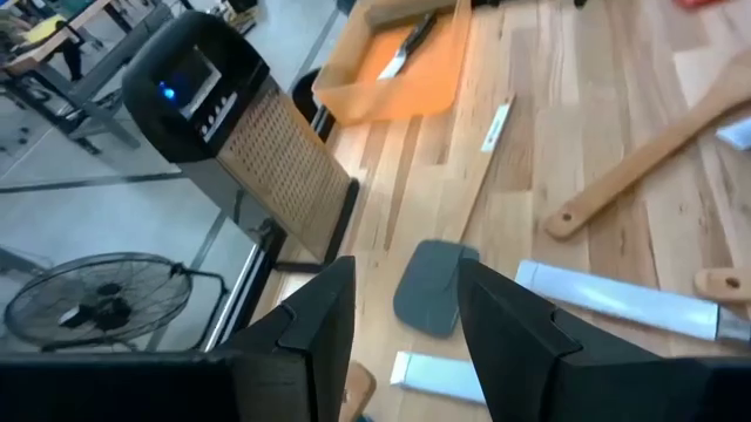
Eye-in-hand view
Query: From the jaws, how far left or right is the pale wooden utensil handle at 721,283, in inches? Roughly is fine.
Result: 9 in to the right.
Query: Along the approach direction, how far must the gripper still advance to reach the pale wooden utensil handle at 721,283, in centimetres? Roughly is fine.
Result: 13 cm.
